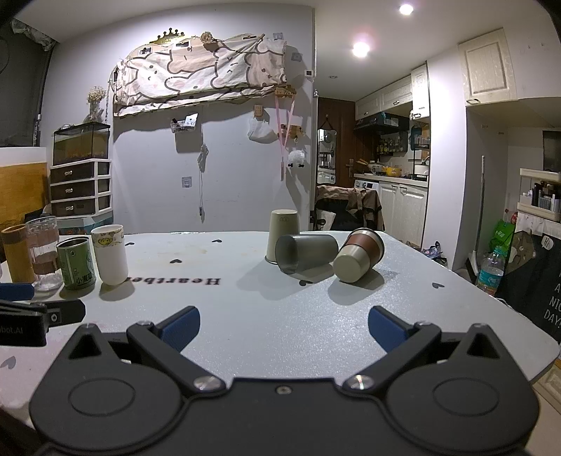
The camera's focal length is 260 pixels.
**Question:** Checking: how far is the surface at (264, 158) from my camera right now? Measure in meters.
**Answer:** 1.285 meters.

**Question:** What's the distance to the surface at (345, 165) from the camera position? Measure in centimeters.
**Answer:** 341.1 centimeters.

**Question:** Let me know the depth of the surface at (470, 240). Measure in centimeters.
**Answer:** 150.3 centimeters.

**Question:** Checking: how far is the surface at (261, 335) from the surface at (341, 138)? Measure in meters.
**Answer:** 3.472 meters.

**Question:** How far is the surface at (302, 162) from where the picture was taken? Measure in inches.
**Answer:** 50.3 inches.

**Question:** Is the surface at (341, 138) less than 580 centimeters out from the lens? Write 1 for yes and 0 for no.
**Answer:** 1

